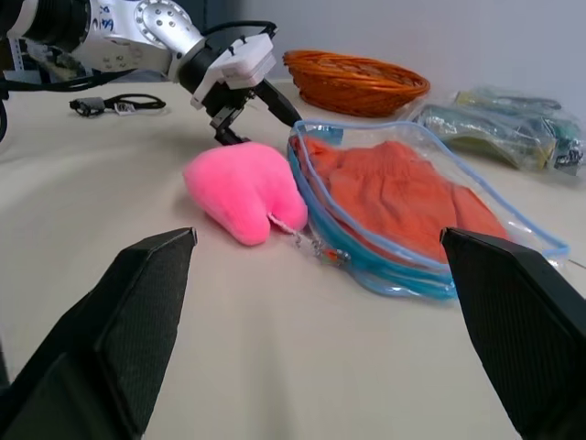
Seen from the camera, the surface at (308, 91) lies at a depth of 63.3 cm.
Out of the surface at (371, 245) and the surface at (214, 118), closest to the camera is the surface at (371, 245).
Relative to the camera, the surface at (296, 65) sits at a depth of 62.3 cm.
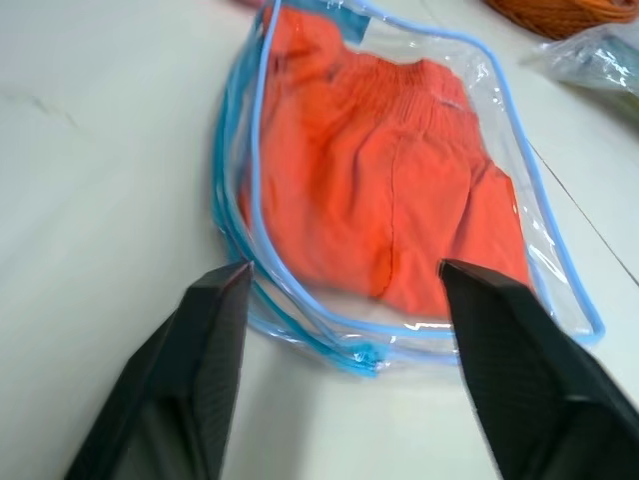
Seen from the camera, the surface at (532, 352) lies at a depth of 6.4 cm.
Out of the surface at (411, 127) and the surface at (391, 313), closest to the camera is the surface at (391, 313).
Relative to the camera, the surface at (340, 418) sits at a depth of 14.0 cm.
